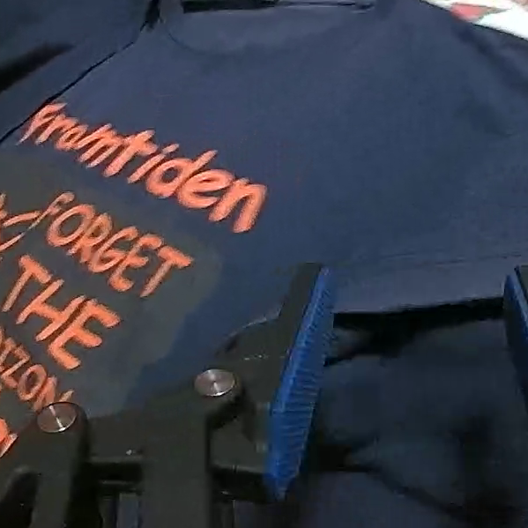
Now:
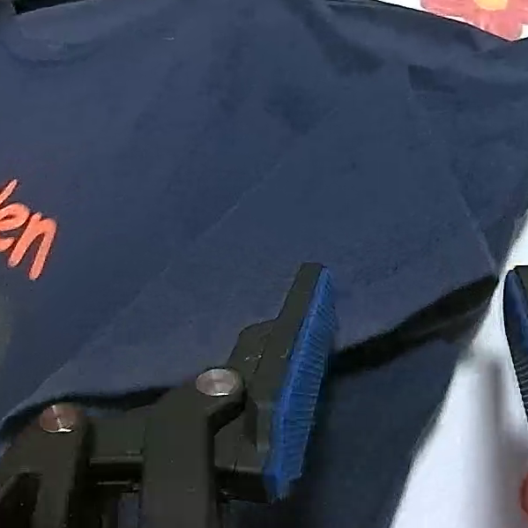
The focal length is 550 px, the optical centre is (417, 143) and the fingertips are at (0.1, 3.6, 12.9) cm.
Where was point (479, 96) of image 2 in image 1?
out of view
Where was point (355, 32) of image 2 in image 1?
[520, 64]
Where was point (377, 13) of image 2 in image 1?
out of view
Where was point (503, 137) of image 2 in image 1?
out of view
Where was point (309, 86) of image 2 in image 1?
[490, 102]
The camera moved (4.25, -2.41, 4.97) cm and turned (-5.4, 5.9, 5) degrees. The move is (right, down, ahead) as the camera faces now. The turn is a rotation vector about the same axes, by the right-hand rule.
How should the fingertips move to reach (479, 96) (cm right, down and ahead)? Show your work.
Same point in image 1: out of view, so can't triangulate
Depth ≈ 18.1 cm
Right of the camera = (x - centre x) · depth / focal length = (479 - 417) · 18.1 / 550 = 2.0 cm
Down from the camera = (y - centre y) · depth / focal length = (96 - 143) · 18.1 / 550 = -1.5 cm
Offset = (right, down, depth) - fingertips = (2.0, -1.5, 18.1) - (0.1, 3.6, 12.9) = (1.9, -5.1, 5.2) cm
Between the fingers? no
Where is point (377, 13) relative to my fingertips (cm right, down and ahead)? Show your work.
Same point in image 1: out of view, so can't triangulate
Depth ≈ 21.2 cm
Right of the camera = (x - centre x) · depth / focal length = (377 - 417) · 21.2 / 550 = -1.5 cm
Down from the camera = (y - centre y) · depth / focal length = (13 - 143) · 21.2 / 550 = -5.0 cm
Offset = (right, down, depth) - fingertips = (-1.5, -5.0, 21.2) - (0.1, 3.6, 12.9) = (-1.6, -8.6, 8.3) cm
Between the fingers? no
